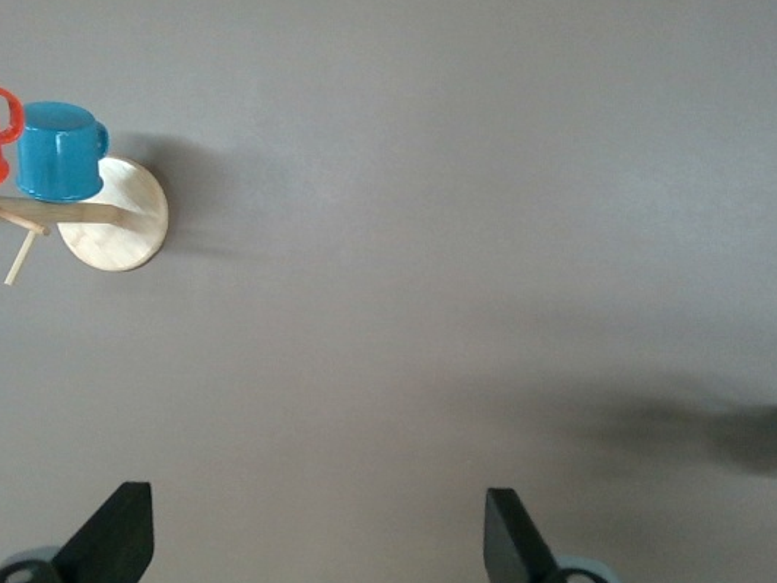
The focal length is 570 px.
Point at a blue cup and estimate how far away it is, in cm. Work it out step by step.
Location: (63, 142)
Endpoints: (53, 202), (70, 104)
Apparent size = √((70 - 53)² + (202 - 104)²) = 99 px
Physical size ≈ 9.1 cm
Distance from the camera = focal length × physical size / apparent size = 570 × 9.1 / 99 = 52.4 cm
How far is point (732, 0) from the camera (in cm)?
57.6
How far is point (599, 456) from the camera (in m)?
0.650
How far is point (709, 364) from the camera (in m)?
0.627
